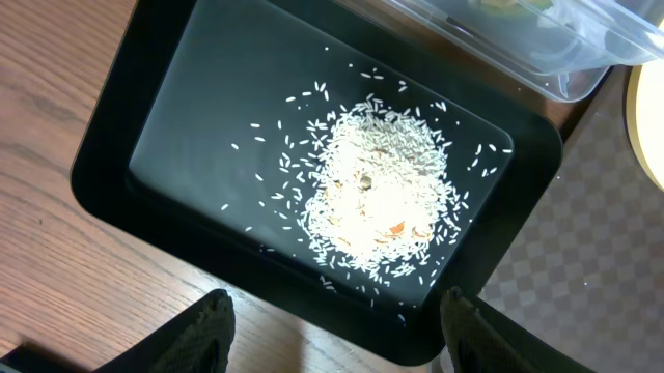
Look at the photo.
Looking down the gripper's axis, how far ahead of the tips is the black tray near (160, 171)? Approx. 15.9 cm.
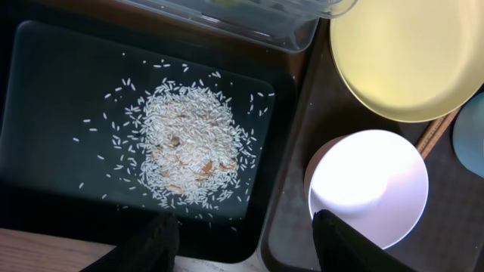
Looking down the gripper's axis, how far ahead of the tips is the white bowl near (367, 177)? Approx. 15.5 cm.
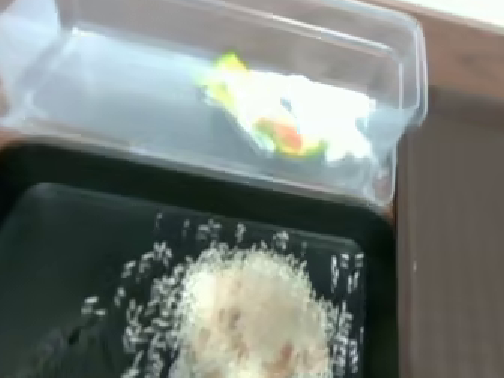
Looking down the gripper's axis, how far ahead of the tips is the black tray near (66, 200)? Approx. 22.6 cm.
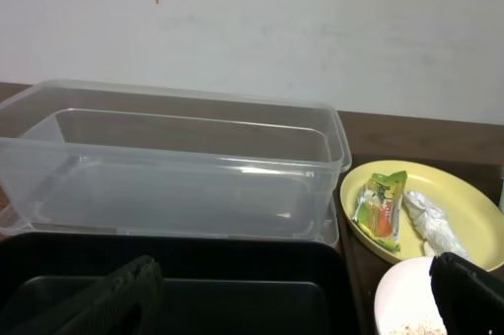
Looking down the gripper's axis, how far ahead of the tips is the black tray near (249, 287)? Approx. 12.6 cm.
